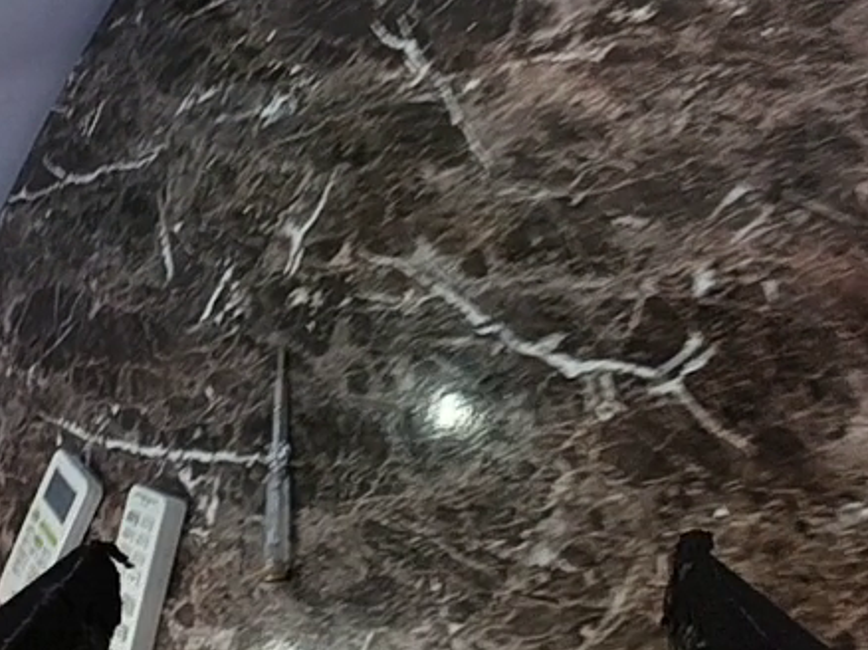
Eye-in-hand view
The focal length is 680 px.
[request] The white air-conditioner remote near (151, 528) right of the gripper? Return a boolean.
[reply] False
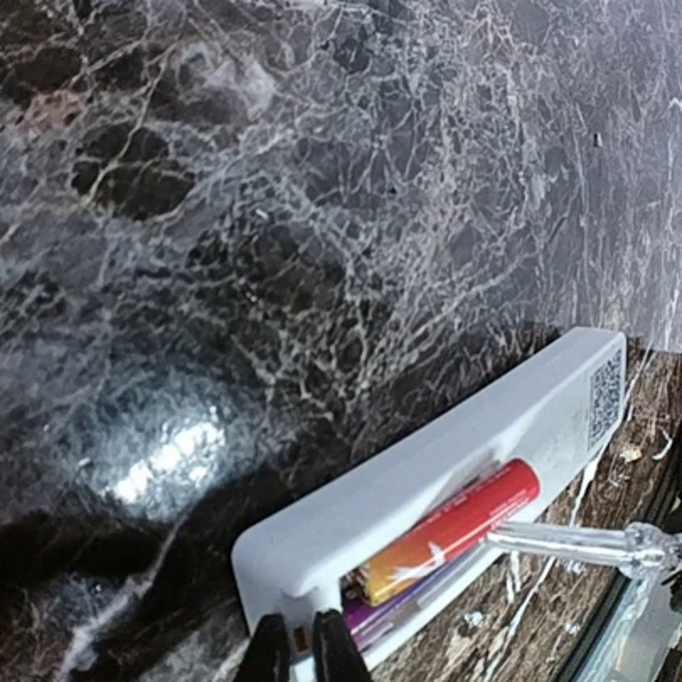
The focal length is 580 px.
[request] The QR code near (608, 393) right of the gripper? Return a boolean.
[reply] True
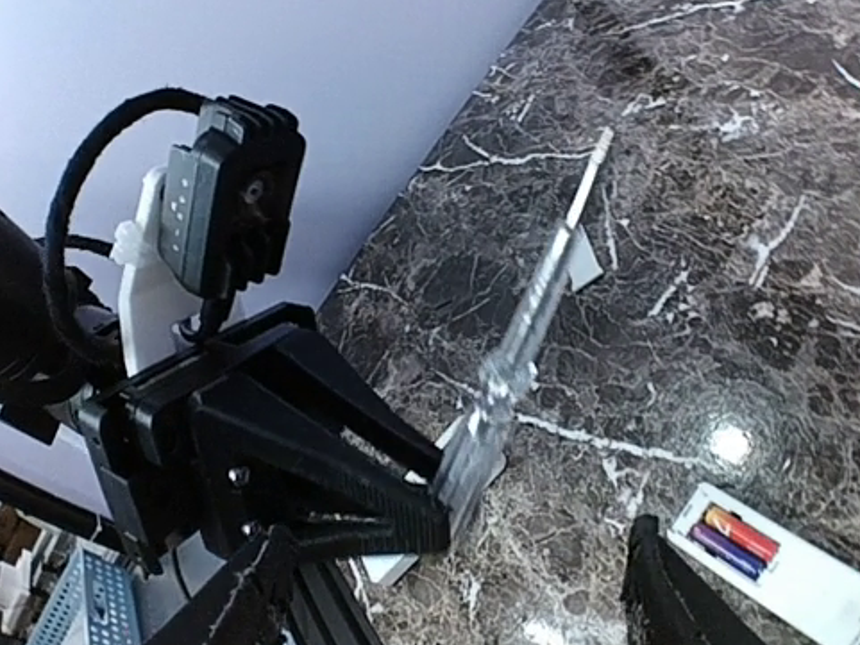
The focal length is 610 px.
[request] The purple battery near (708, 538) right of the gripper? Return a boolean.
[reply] True
